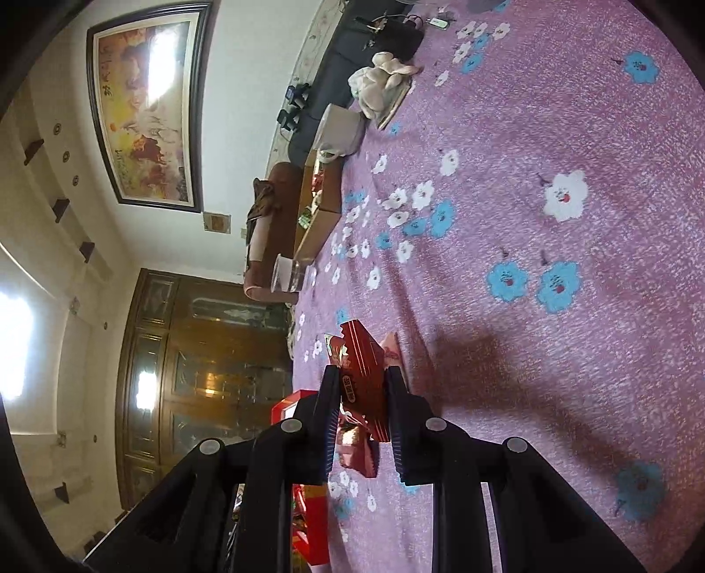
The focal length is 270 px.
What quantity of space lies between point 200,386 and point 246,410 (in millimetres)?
612

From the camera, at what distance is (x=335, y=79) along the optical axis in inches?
37.78

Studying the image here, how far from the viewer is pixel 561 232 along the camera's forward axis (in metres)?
0.09

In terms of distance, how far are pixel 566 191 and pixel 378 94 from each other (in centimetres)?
27.2

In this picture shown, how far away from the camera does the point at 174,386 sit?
248.2cm

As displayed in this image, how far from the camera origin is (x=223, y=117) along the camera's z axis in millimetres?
1279

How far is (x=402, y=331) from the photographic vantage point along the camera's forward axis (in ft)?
0.63

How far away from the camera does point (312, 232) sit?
1.431 feet

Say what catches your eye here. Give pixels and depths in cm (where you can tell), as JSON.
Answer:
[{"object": "dark wooden cabinet", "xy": [198, 374], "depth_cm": 266.1}, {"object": "framed painting", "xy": [145, 102]}]

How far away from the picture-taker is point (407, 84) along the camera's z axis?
22.8 cm

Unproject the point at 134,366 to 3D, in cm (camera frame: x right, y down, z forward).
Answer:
(-266.1, 73.3, 231.9)

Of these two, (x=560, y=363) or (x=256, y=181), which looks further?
(x=256, y=181)

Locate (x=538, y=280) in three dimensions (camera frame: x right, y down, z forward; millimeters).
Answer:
(75, -10, 96)

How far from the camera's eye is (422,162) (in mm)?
190

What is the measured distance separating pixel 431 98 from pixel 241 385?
126.92 inches

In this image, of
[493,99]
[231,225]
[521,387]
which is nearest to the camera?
[521,387]

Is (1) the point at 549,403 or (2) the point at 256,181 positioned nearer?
(1) the point at 549,403

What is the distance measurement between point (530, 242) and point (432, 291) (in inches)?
2.88
